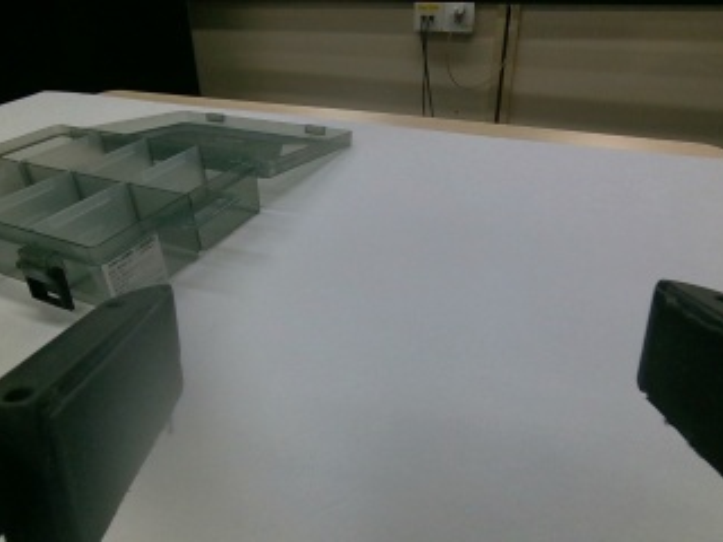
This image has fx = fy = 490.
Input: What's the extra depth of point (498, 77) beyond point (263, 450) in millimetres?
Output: 1276mm
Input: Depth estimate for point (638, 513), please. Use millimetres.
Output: 155mm
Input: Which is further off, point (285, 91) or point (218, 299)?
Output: Point (285, 91)
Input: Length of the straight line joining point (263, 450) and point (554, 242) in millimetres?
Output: 204mm
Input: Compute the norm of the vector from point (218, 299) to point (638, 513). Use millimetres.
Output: 203mm
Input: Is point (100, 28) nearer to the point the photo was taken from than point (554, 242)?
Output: No
